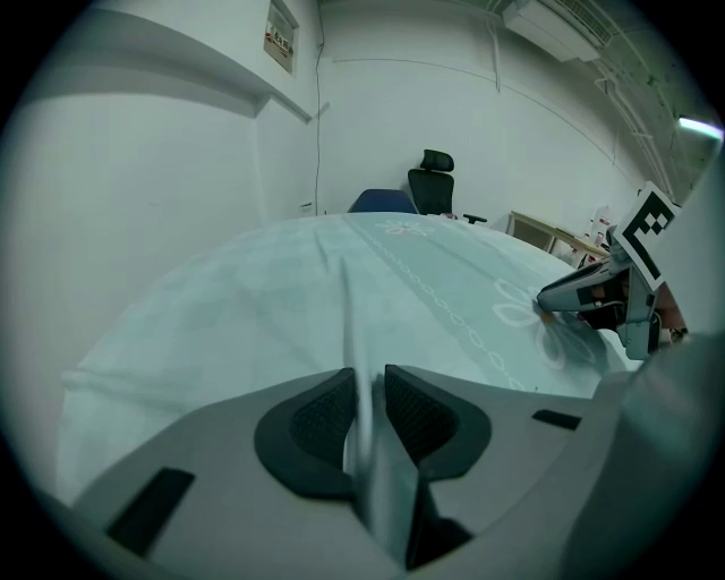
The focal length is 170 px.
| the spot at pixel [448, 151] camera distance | 124.3 cm |
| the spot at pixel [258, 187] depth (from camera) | 86.0 cm |
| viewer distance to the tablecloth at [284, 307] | 16.9 cm |
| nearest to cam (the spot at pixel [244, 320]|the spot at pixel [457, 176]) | the spot at pixel [244, 320] |
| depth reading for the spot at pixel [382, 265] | 24.3 cm |
